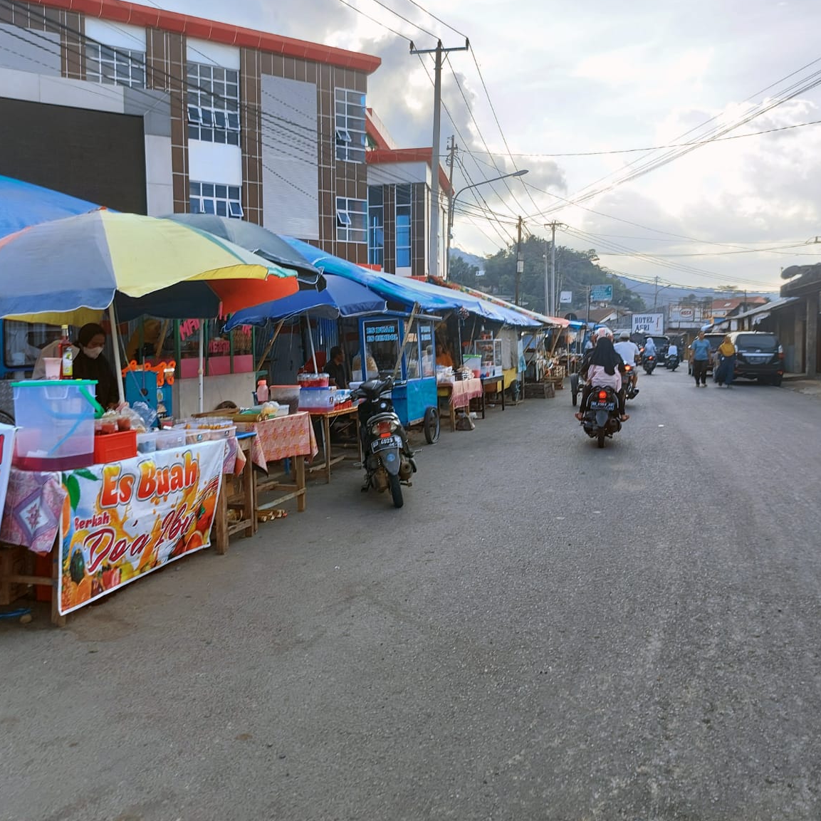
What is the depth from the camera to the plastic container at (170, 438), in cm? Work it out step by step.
Edges: (155, 440), (186, 437)
Real span parallel to the image plane ~ 23.2 cm
Span in pixels = sqrt((186 - 155)**2 + (440 - 437)**2) = 31 px
Focal length ~ 700 px
Distance = focal length * real span / span in pixels = 700 * 23.2 / 31 = 523.9 cm
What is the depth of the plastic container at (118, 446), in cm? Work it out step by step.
Edges: (93, 450), (137, 444)
Real span parallel to the image plane ~ 28.4 cm
Span in pixels = sqrt((137 - 93)**2 + (450 - 444)**2) = 44 px
Distance = focal length * real span / span in pixels = 700 * 28.4 / 44 = 451.8 cm
